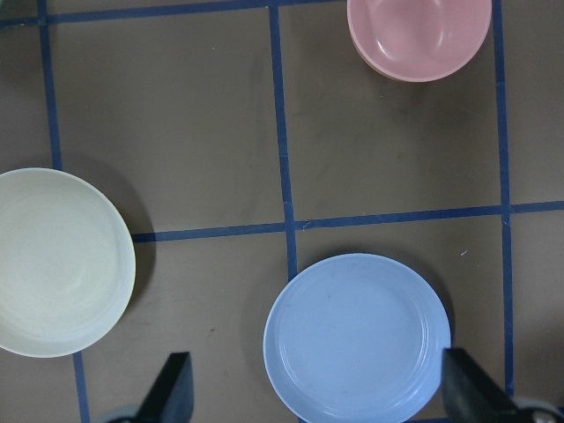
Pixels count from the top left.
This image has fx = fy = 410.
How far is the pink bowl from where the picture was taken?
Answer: ~43.0cm.
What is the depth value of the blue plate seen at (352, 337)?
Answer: ~46.0cm.
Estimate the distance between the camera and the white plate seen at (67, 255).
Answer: ~44.3cm.
